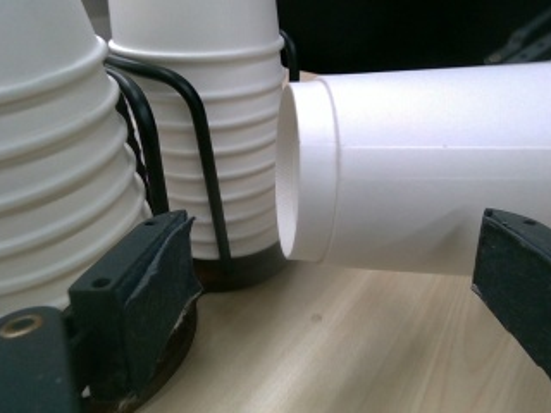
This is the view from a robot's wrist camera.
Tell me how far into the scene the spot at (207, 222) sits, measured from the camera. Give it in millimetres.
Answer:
I'd estimate 205 millimetres.
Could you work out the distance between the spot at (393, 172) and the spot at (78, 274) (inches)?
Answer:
About 4 inches, straight-line.
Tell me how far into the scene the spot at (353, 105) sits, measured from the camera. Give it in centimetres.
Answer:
I'd say 11 centimetres.
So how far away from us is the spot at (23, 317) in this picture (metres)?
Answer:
Its depth is about 0.07 metres.
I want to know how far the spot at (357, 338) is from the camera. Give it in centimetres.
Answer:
Approximately 20 centimetres.
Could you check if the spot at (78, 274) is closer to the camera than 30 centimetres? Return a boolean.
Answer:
True
